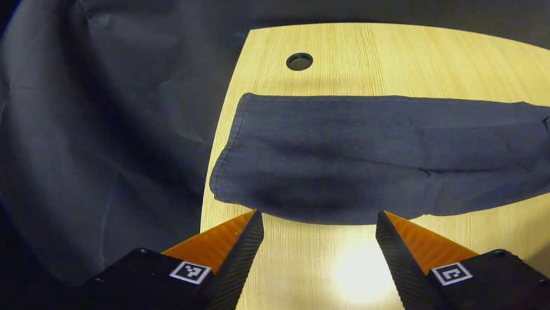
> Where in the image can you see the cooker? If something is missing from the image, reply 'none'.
none
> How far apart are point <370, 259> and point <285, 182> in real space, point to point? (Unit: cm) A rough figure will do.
Looks like 17 centimetres.
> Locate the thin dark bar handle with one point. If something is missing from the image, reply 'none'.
none
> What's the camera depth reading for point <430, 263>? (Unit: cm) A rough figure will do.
The depth is 7 centimetres.
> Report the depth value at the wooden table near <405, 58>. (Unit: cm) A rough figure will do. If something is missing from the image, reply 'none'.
Around 35 centimetres.
